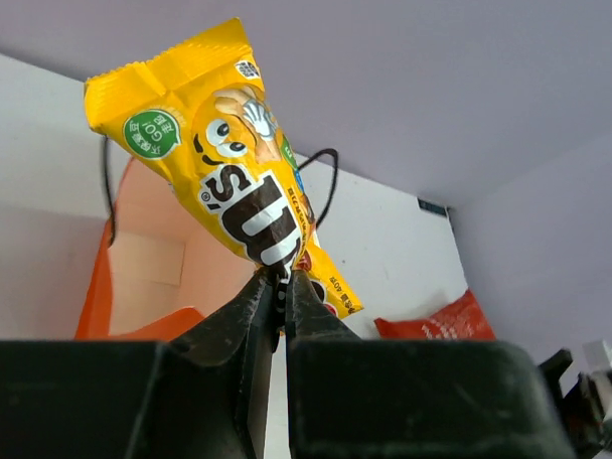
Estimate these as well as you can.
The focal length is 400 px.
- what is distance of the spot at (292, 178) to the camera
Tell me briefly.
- The spot at (292, 178) lies at roughly 0.142 m from the camera.
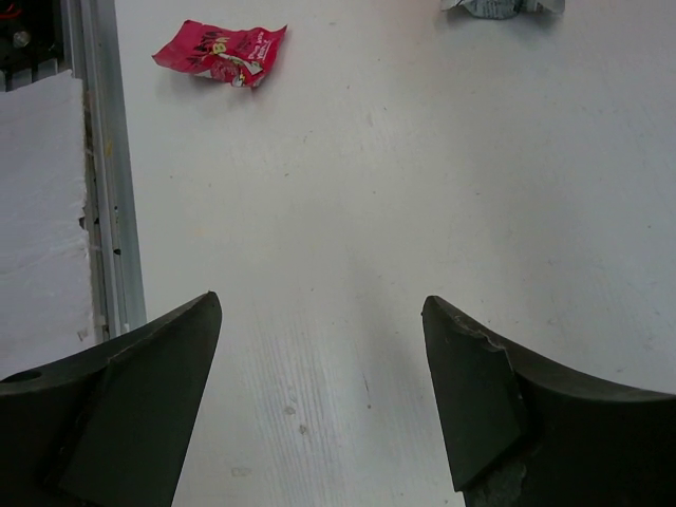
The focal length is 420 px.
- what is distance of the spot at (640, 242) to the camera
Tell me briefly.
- The spot at (640, 242) lies at roughly 0.272 m from the camera.
